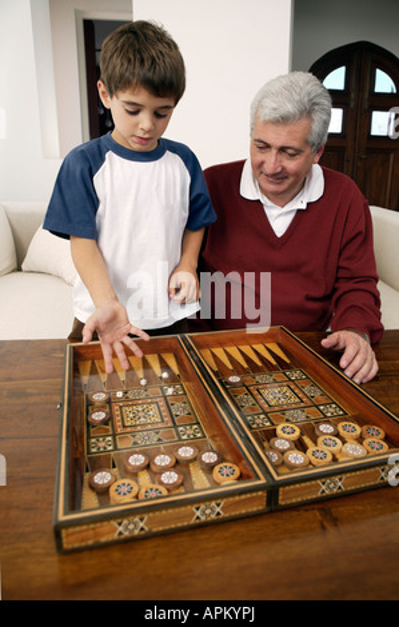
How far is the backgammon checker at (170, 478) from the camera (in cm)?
79.5
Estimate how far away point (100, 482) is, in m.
0.794
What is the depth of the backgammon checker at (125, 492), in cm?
76.7
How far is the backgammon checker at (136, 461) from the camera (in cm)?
84.4
